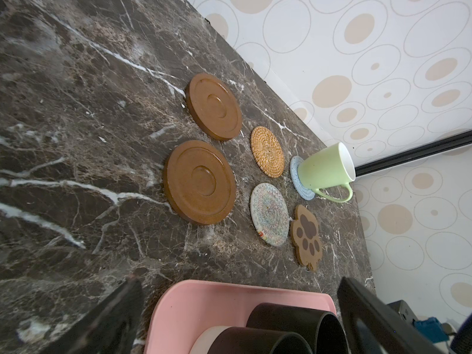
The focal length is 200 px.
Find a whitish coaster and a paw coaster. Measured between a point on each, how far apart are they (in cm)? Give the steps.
Whitish coaster: at (269, 214), depth ~ 35.3 cm
Paw coaster: at (306, 237), depth ~ 41.8 cm
Offset in the image plane ~ 10.5 cm
Depth offset = 41.8 - 35.3 = 6.5 cm
Total distance = sqrt(offset in the image plane**2 + depth offset**2) = sqrt(10.5**2 + 6.5**2) = 12.3 cm
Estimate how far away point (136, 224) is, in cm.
20.3
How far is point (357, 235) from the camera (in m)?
0.662
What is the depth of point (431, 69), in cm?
49.5
